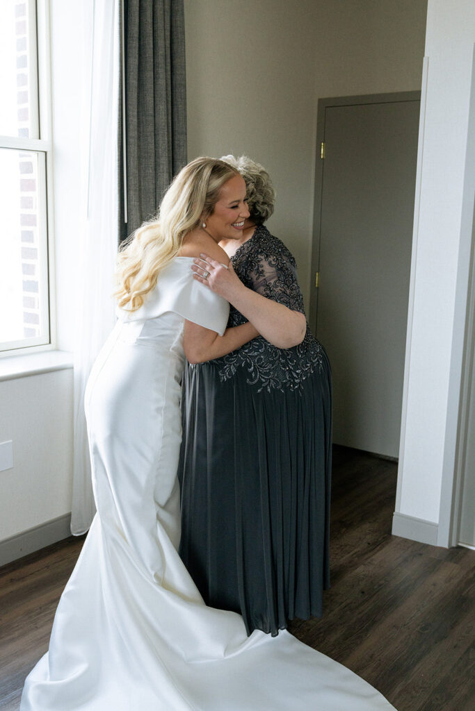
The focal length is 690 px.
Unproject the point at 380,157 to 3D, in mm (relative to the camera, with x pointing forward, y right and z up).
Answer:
(4164, 865, 1199)

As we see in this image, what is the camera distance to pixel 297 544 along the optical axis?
2.40m

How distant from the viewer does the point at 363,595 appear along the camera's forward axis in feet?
8.95

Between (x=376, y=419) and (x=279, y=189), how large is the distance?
157cm

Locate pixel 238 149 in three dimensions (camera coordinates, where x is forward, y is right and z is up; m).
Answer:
(3.82, 0.00, 1.14)

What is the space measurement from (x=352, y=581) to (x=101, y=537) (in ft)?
3.93

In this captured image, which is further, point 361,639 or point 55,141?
point 55,141

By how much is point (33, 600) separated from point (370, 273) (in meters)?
2.74

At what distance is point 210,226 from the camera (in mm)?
2162

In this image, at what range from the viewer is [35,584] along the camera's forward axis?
2732 mm

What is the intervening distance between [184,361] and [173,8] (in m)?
1.76

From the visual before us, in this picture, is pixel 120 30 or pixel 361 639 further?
pixel 120 30

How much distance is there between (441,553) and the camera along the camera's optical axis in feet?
10.2

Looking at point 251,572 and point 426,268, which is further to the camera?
point 426,268

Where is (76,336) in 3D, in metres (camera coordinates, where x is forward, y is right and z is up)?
(3.04, -0.71, 0.08)

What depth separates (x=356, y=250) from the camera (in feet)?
14.2

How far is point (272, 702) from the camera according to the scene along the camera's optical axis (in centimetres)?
198

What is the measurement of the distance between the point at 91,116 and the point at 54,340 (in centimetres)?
104

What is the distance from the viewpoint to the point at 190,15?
134 inches

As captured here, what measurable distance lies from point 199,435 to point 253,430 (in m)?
0.18

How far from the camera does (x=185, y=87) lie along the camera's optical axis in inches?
124
